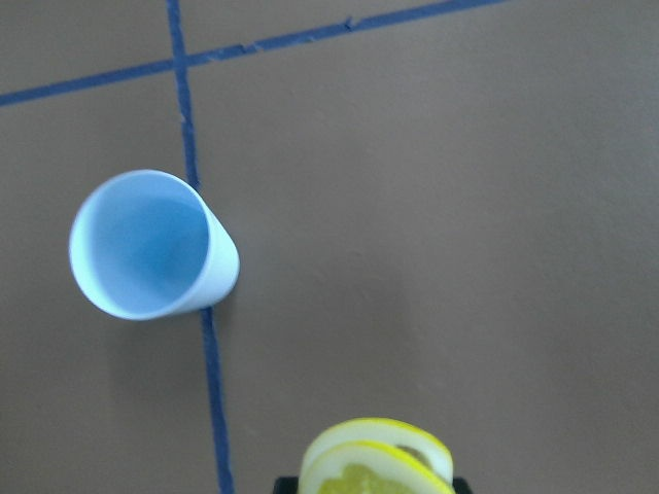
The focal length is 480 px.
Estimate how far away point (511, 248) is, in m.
0.31
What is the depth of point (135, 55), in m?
0.36
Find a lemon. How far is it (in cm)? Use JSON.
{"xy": [362, 455], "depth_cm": 13.4}
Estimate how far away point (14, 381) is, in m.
0.33
